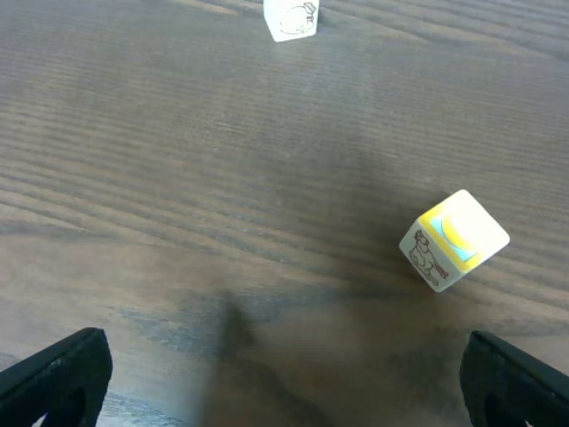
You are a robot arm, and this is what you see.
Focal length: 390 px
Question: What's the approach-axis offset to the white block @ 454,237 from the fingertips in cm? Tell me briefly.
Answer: Approx. 7.1 cm.

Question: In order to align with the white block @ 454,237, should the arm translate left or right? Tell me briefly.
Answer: Right.

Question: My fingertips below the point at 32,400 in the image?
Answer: No.

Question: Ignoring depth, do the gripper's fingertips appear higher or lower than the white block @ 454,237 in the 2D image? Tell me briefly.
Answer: In the 2D image, the gripper's fingertips appear lower than the white block @ 454,237.

